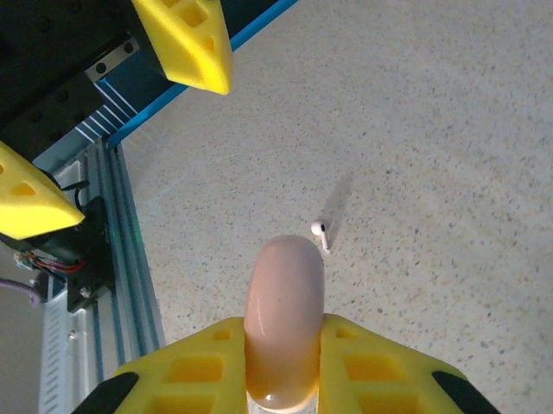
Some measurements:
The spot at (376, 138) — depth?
362 millimeters

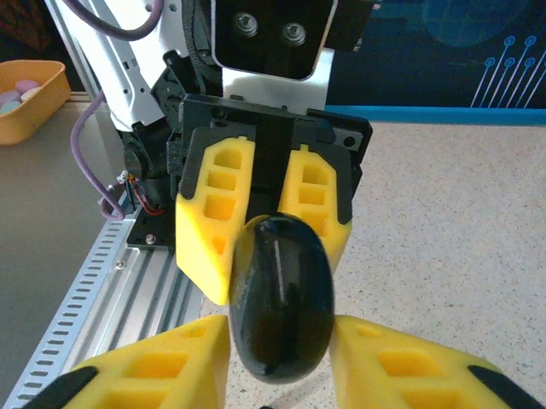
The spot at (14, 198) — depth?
537 millimeters

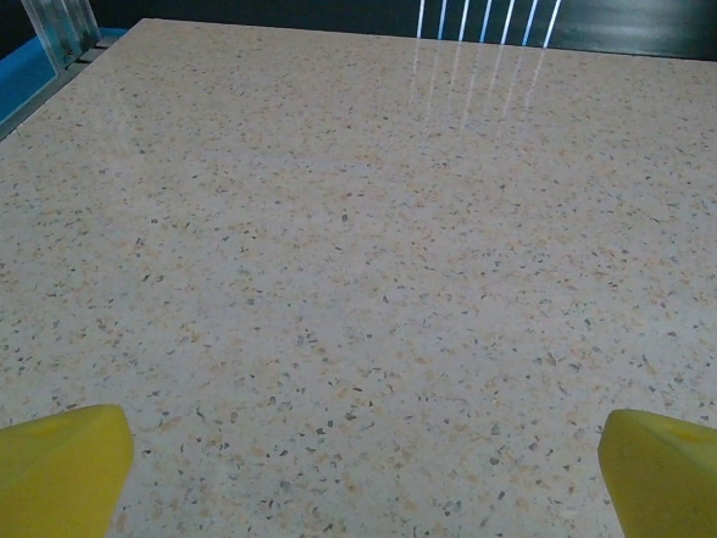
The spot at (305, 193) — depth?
266 millimeters

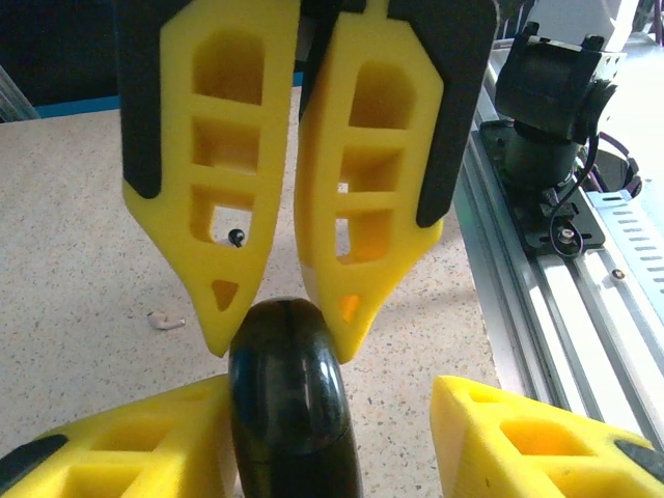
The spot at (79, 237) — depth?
463 millimeters

